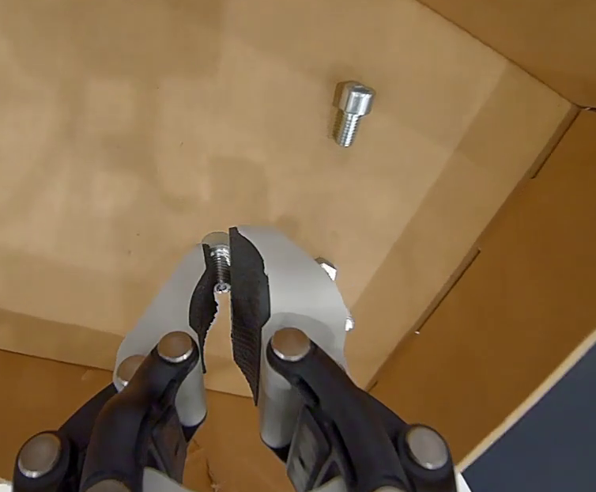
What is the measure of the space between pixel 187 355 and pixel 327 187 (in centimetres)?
10.1

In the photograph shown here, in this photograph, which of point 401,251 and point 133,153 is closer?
point 133,153

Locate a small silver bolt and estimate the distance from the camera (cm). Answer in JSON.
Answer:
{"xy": [217, 256], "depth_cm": 12.3}

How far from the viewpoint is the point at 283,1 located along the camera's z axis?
12.7 centimetres

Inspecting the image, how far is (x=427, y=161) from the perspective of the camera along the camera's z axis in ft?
0.55

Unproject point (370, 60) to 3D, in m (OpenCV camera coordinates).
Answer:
(0.025, -0.068, 0.142)

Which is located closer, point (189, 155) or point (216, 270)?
point (216, 270)

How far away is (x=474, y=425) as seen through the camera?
0.17m

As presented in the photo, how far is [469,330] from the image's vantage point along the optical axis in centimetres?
18.4

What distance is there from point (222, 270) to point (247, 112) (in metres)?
0.06

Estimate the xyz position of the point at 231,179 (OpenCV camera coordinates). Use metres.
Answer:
(-0.029, -0.027, 0.151)

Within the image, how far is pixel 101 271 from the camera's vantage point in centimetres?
15.7

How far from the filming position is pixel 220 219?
0.521ft

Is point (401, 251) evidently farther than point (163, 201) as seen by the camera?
Yes

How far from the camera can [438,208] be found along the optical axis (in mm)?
180

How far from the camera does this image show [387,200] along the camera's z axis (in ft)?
0.56

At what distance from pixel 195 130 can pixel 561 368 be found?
164mm
